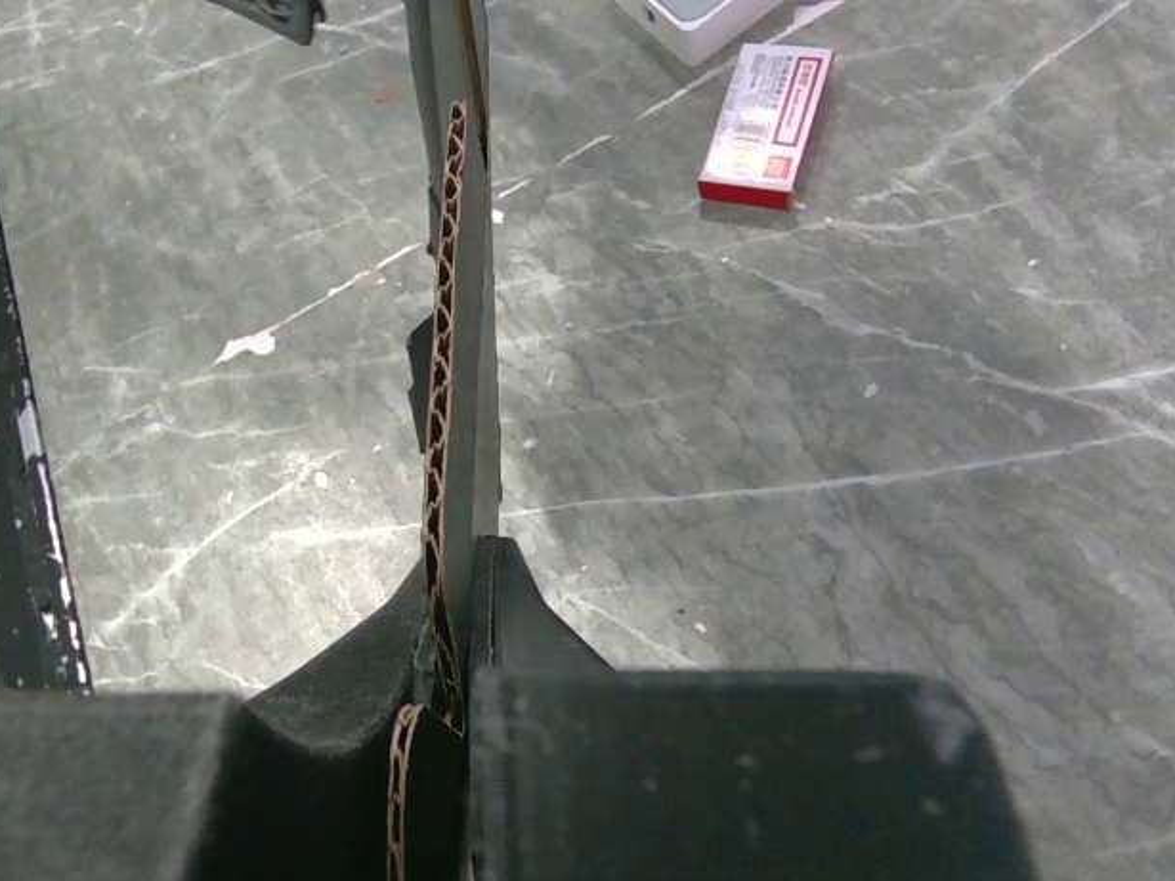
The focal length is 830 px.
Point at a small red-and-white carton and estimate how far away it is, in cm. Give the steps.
Pixel: (776, 86)
Edges: (723, 111), (809, 137)
Apparent size = sqrt((809 - 723)**2 + (137 - 111)**2) = 90 px
Physical size ~ 3.7 cm
Depth = focal length * physical size / apparent size = 830 * 3.7 / 90 = 34.1 cm
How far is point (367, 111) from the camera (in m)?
0.421
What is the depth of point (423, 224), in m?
0.391
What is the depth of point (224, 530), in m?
0.371
